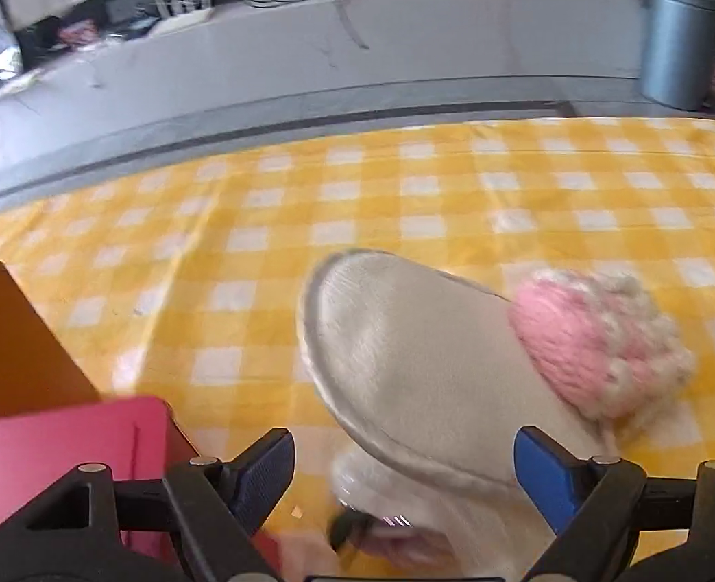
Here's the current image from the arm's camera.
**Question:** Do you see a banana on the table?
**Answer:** No, there isn't one.

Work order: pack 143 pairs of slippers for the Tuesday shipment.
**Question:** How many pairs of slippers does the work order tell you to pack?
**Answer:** 143 pairs

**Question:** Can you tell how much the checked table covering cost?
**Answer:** No, the photo doesn't show what it cost.

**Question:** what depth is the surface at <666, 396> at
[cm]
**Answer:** 22.3 cm

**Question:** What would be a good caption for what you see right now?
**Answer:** A gripper reaches over a yellow and white checked cloth toward a pale, soft item with a pink knitted piece beside it.

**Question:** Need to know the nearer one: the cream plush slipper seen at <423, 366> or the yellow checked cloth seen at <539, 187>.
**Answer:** The cream plush slipper

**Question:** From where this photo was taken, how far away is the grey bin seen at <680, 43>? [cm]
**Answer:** 111.2 cm

